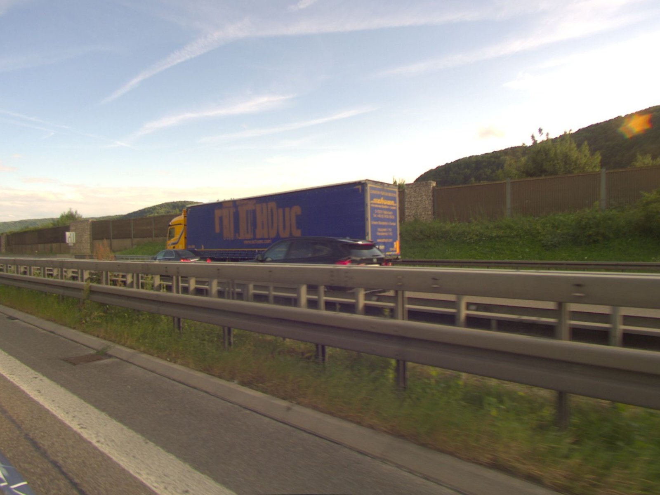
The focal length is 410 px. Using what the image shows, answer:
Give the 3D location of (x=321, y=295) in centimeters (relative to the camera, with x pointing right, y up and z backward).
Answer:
(-14, -70, -626)

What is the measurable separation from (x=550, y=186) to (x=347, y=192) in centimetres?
1516

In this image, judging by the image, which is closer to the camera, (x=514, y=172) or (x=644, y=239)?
(x=644, y=239)

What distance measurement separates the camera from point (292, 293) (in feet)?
22.2

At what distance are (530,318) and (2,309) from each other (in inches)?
463

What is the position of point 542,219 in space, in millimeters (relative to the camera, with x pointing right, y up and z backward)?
(12571, 1615, -25083)

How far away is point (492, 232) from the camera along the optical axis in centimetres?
2552

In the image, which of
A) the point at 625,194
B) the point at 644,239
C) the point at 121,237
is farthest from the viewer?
the point at 121,237

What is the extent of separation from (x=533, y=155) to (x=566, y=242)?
9.26m

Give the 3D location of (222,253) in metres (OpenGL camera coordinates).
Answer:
(-6.08, -0.30, -22.97)

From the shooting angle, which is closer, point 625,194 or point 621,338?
point 621,338

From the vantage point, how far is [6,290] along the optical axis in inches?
486

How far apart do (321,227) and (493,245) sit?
11.8m

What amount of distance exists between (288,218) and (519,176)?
1829cm

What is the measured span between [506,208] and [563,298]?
86.7 ft

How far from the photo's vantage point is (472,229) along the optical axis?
26283 mm

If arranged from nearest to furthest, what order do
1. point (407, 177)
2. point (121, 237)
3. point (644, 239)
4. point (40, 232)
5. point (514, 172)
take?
point (407, 177)
point (644, 239)
point (514, 172)
point (121, 237)
point (40, 232)

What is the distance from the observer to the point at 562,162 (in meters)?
27.7

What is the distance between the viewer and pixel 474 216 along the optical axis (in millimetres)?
28398

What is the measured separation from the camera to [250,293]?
22.8 feet

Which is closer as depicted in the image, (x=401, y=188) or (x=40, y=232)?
(x=401, y=188)

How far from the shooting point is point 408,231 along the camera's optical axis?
51.4ft

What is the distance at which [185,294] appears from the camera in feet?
27.2
